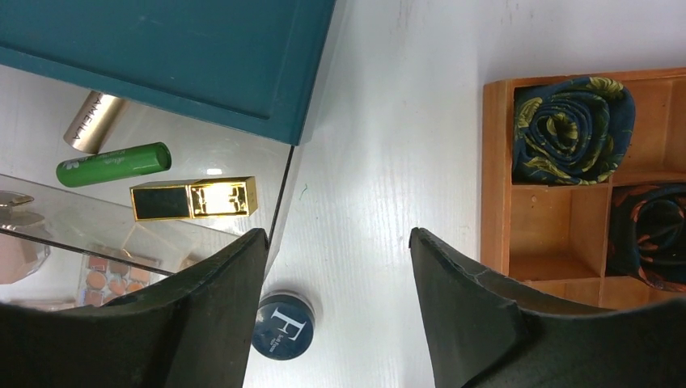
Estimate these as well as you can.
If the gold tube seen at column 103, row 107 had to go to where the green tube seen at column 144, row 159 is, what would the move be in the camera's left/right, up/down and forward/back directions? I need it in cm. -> right 2.3, down 3.2 and forward 0.4
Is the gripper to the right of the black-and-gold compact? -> Yep.
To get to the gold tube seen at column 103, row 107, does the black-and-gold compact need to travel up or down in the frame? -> up
